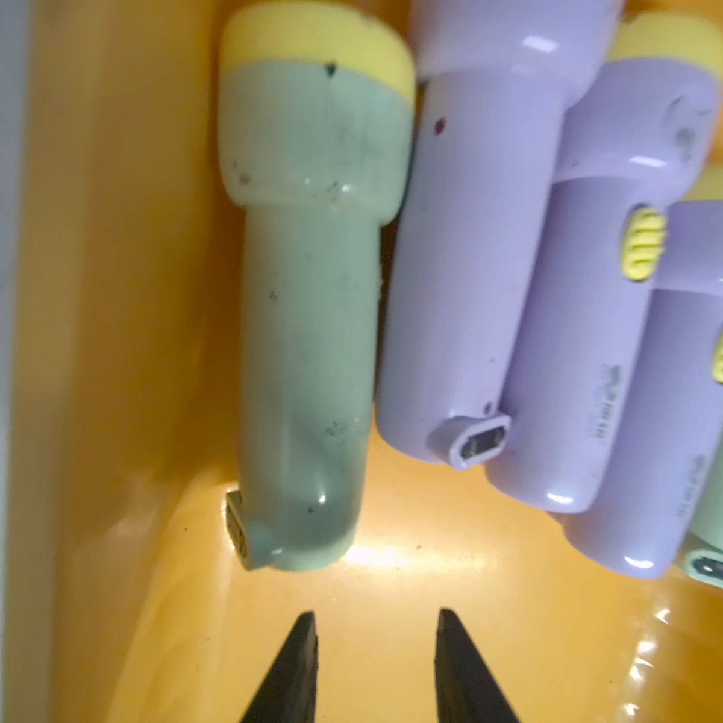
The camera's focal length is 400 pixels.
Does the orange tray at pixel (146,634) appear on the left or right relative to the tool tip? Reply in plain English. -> Should be left.
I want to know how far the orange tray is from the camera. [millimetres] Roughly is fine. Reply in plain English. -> About 119 mm.
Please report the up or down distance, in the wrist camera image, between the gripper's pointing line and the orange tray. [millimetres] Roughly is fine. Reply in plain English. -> Shift 26 mm down to line up.
